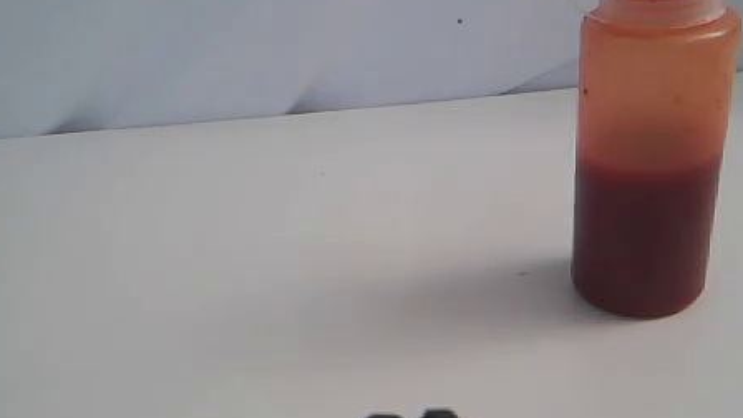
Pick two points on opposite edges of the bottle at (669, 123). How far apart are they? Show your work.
Actual size ≈ 7.1 cm
Edges: (577, 111), (726, 132)
Size in pixels = √((726 − 577)² + (132 − 111)²) = 150 px
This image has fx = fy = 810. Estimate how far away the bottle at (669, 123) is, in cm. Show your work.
Depth = focal length × actual size ÷ size in pixels = 810 × 7.1 ÷ 150 = 38.3 cm
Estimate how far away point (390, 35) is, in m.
0.669
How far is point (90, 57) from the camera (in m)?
0.662
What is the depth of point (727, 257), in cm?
47.3
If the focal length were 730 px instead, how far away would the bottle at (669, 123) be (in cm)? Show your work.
Depth = focal length × actual size ÷ size in pixels = 730 × 7.1 ÷ 150 = 34.6 cm
